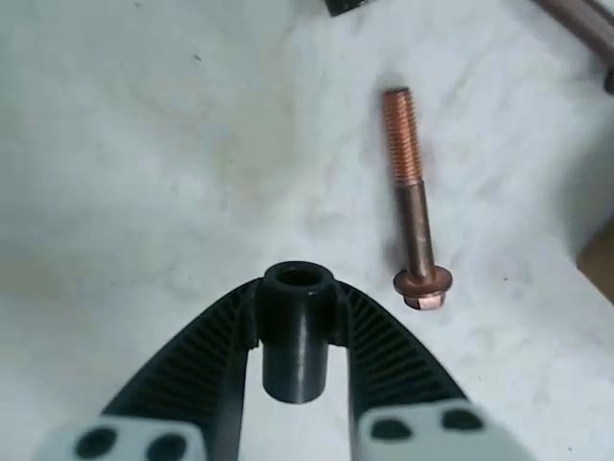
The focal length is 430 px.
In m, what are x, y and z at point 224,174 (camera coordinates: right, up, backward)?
(-0.031, 0.019, -0.147)

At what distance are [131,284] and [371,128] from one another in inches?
4.26

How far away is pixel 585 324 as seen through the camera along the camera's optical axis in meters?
0.166

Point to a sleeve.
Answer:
[298,351]

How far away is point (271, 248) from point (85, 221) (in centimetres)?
6.8

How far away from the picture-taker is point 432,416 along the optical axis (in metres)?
0.077

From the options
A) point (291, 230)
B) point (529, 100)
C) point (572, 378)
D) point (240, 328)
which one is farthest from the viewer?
point (572, 378)

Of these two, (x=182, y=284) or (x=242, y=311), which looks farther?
(x=182, y=284)

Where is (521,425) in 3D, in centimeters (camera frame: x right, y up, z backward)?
(9.0, -8.6, -19.1)

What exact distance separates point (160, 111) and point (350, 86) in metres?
0.061

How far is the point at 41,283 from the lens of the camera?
170 millimetres

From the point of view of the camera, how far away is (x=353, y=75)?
0.433ft

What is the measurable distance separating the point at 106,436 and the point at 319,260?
0.097m

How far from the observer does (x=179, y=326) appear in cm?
17.5

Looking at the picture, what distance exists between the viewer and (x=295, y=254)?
0.522 ft

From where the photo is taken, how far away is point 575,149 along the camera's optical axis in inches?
5.44

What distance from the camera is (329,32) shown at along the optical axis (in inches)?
5.02

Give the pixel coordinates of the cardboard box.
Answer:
(602,264)

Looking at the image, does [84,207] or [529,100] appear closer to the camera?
[529,100]
